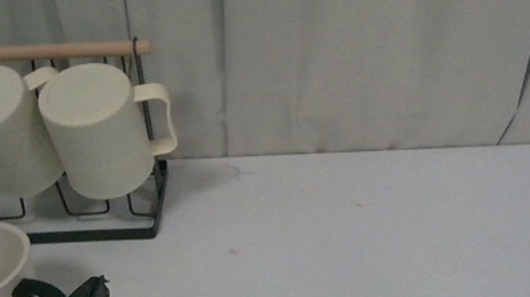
* **the rack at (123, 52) side relative to gripper (left/right):** left
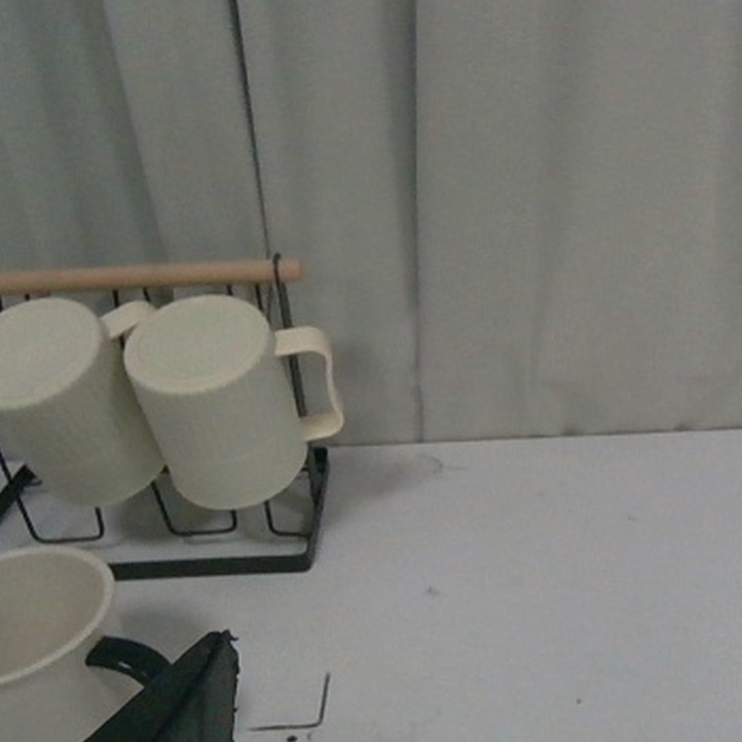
* **the rack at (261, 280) side relative to gripper (left/right):** left
